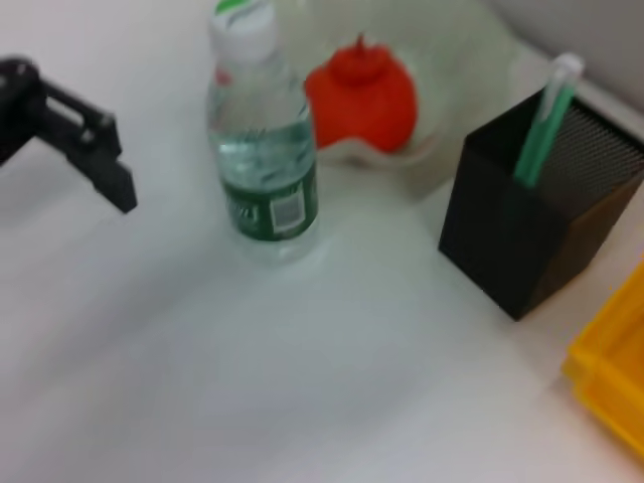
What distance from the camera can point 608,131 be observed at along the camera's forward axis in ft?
1.086

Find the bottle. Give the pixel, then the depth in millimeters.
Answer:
[264,162], 328 millimeters

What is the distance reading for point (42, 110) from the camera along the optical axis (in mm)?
305

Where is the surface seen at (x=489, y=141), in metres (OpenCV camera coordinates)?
(0.089, -0.056, 0.339)

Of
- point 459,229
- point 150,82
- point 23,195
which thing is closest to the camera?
point 459,229

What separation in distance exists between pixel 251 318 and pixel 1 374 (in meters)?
0.151

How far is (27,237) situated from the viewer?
0.425 m

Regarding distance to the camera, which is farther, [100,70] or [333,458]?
[100,70]

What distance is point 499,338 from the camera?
0.377 meters

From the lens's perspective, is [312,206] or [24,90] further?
[312,206]

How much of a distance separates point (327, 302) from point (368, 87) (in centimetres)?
15.1

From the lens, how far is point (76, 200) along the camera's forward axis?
44.3 cm

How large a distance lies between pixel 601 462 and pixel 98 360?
29.5 centimetres

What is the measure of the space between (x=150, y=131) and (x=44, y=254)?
0.414 feet

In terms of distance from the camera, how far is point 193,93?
505 millimetres

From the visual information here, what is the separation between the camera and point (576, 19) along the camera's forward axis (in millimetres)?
487

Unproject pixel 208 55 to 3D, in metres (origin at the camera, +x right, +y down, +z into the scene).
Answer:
(-0.104, -0.162, 0.531)

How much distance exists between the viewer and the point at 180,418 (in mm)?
352
